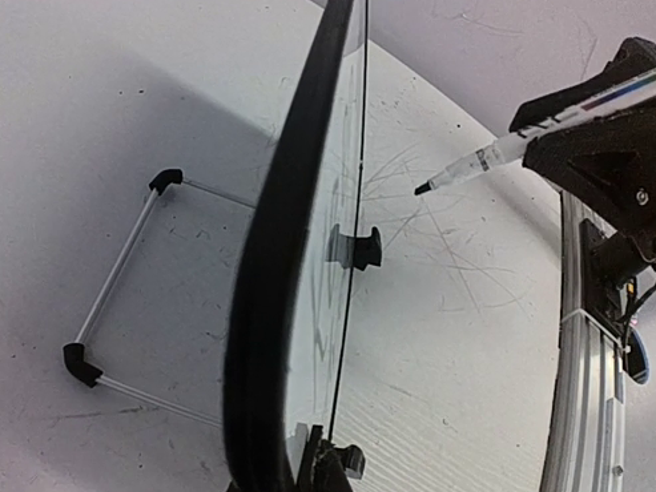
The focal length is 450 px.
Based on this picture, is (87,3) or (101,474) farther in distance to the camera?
(87,3)

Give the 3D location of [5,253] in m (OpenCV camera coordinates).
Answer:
(-0.188, 0.006, 0.219)

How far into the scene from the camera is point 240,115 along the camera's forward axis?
0.390m

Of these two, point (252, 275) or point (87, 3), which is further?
point (87, 3)

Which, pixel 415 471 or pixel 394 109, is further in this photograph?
pixel 394 109

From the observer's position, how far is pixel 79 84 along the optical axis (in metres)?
0.318

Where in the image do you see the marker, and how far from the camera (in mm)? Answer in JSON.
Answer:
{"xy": [570, 109], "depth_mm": 151}

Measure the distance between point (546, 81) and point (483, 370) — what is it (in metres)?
0.472

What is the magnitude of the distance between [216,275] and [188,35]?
0.293 meters

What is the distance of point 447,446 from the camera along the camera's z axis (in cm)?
29.3

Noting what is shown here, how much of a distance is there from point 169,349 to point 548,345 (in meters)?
0.360

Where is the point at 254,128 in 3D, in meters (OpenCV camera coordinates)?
(-0.064, -0.104, 0.389)

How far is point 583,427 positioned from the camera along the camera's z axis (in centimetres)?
35.2

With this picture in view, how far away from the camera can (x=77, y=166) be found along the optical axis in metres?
0.276

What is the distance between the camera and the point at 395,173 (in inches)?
17.69

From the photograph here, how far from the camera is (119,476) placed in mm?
189

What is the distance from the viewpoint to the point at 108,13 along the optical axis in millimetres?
392

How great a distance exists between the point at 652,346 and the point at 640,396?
127 mm
